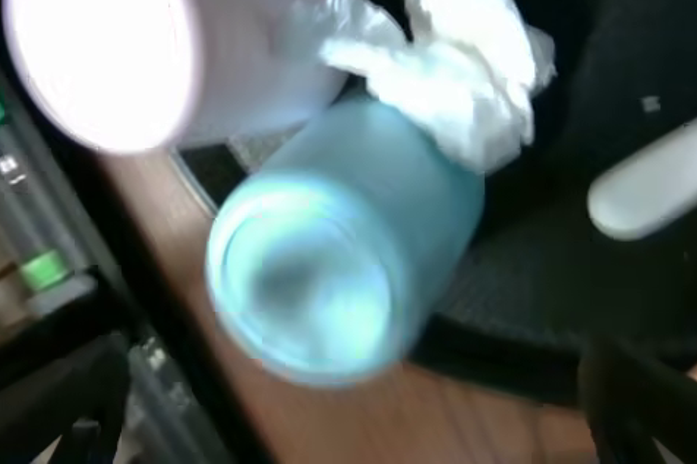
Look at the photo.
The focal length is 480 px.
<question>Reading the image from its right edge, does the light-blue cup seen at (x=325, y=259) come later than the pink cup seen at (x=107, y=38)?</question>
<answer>no</answer>
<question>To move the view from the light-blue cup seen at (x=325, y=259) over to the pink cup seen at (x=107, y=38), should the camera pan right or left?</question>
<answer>left</answer>
